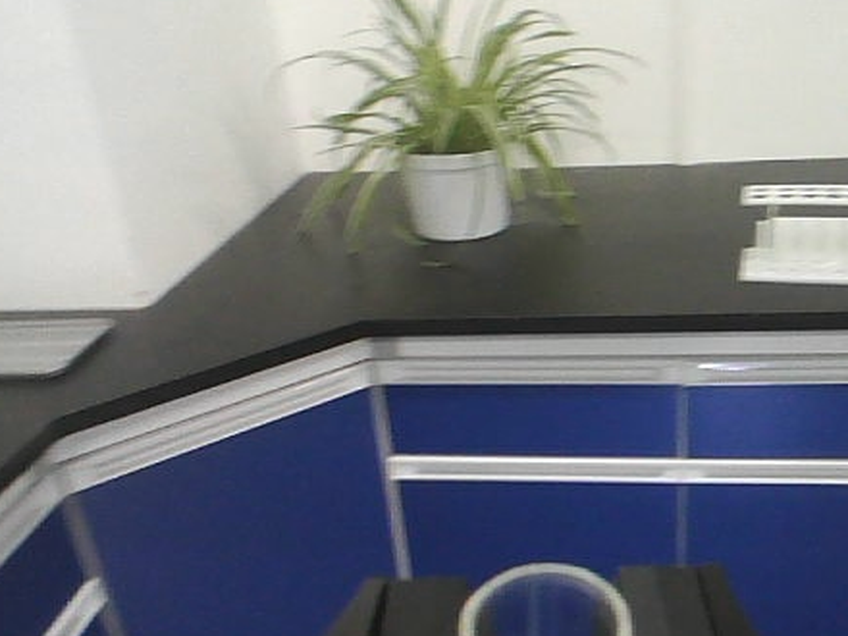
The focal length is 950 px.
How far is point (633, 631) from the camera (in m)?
0.101
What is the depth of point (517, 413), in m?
1.214
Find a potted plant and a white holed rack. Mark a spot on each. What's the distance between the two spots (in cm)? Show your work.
Potted plant: pixel (471, 122), depth ≈ 131.1 cm
White holed rack: pixel (810, 251), depth ≈ 119.4 cm
Gap across the image ≈ 47.5 cm
Depth gap = 131.1 − 119.4 = 11.7 cm
Total distance = √(gap across the image² + depth gap²) = √(47.5² + 11.7²) = 48.9 cm
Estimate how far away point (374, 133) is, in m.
1.471
